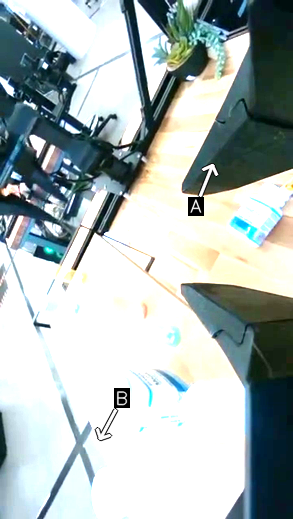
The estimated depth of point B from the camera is 0.306 m.
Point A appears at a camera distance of 0.080 m.
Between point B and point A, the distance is 0.339 m.
